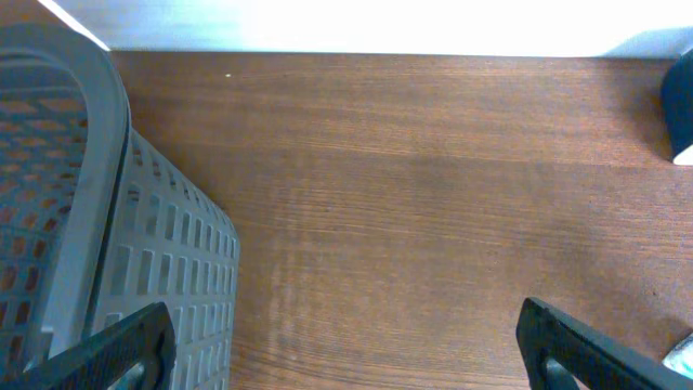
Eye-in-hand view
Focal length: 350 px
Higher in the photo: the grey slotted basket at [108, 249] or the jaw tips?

the grey slotted basket at [108, 249]

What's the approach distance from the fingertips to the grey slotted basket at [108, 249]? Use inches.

2.7 in

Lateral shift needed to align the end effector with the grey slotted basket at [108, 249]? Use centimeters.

left by 11.6 cm

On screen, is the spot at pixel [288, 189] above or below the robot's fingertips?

above

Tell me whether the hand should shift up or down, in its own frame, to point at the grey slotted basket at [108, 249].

down

